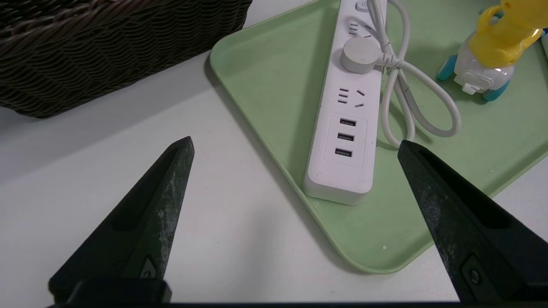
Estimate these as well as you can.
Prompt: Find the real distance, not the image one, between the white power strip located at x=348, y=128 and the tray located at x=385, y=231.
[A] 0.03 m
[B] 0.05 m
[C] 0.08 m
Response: [C]

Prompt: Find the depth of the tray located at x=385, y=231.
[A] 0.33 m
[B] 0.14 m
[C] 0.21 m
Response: [C]

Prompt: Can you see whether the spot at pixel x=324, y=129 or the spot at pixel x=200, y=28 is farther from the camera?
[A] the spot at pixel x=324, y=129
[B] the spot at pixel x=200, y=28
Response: [B]

